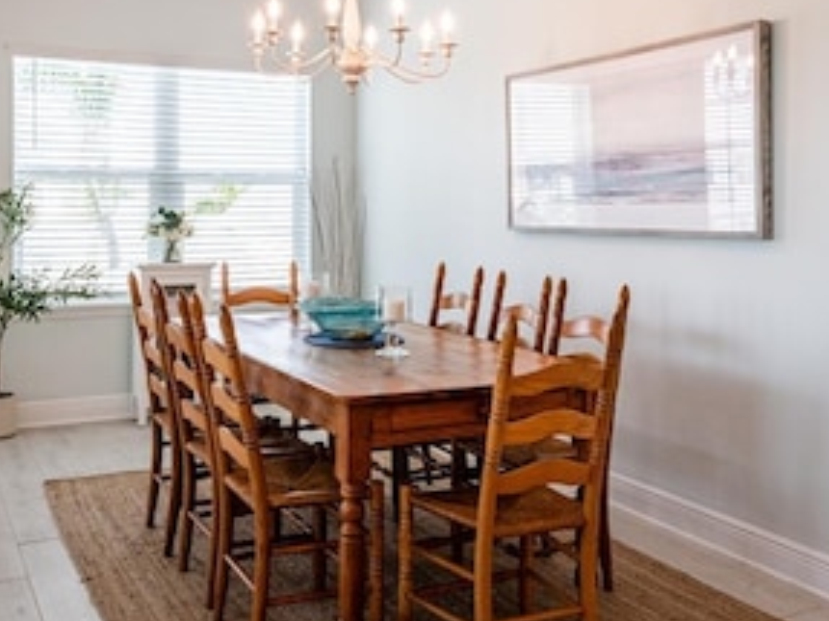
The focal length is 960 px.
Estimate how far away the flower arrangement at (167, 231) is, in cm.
564.8
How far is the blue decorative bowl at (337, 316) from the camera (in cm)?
344.7
